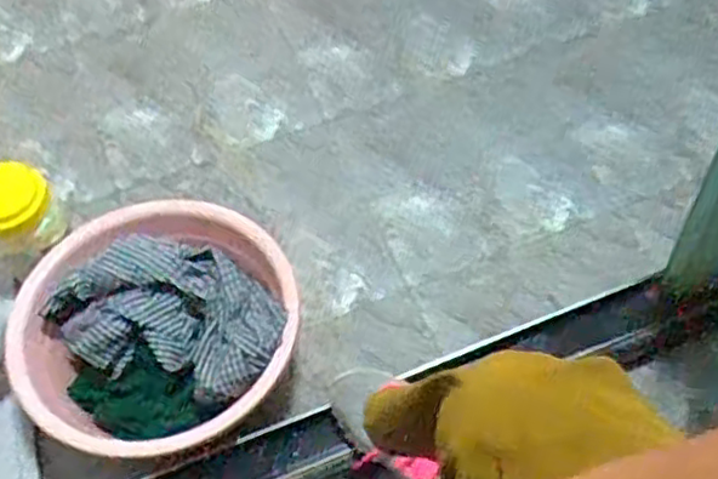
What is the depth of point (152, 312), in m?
0.837
